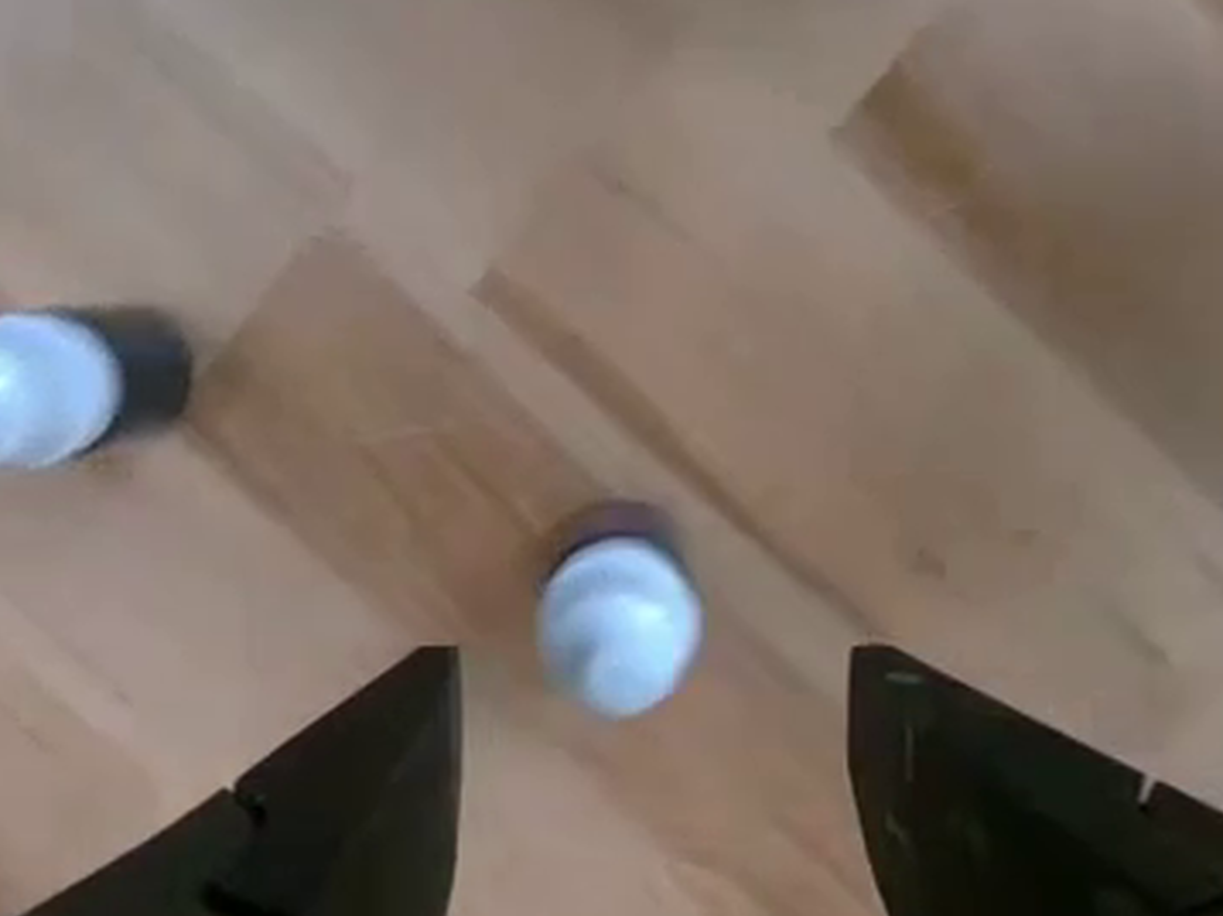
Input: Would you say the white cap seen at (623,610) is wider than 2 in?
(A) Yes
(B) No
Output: (B) No
